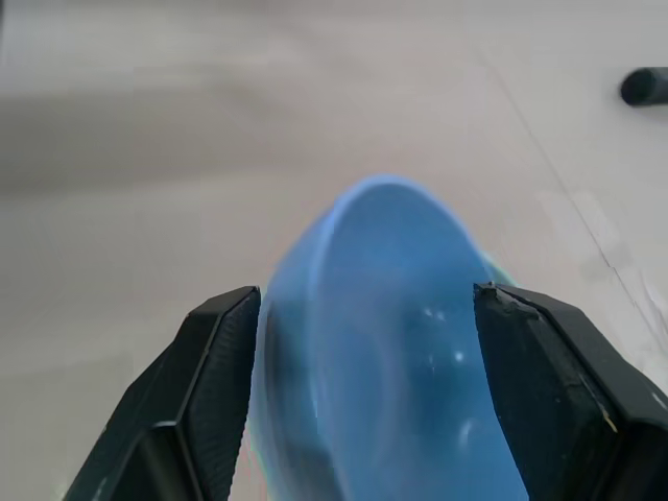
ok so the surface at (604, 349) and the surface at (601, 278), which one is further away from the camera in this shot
surface at (601, 278)
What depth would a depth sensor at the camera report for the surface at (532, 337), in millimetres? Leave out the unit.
72
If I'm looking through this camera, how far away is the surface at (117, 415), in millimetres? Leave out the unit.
60
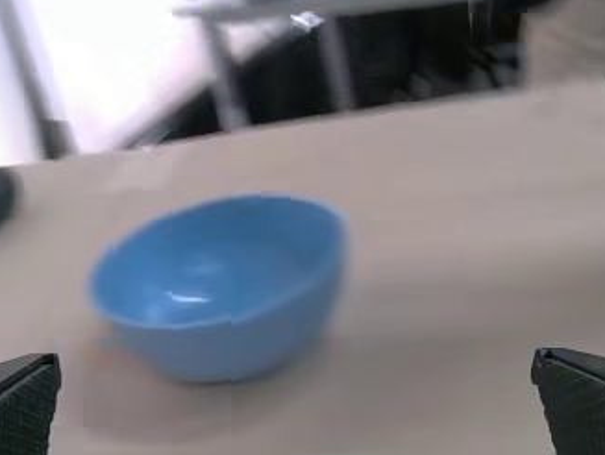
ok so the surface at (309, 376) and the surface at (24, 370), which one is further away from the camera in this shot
surface at (309, 376)
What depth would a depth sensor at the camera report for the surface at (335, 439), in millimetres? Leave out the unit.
307
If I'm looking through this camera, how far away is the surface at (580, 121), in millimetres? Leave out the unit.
565
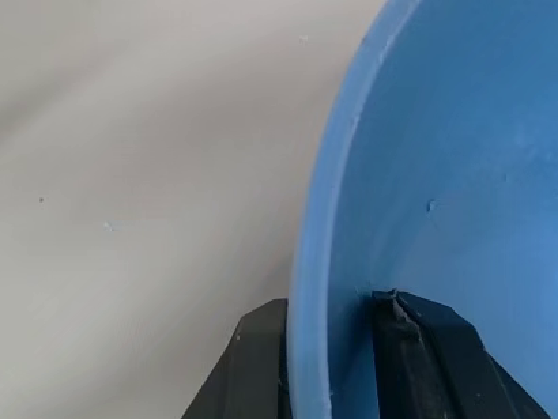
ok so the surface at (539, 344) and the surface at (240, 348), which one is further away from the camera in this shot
surface at (539, 344)
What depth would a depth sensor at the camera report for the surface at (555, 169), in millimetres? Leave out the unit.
118
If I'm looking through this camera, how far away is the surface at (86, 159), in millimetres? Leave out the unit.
123
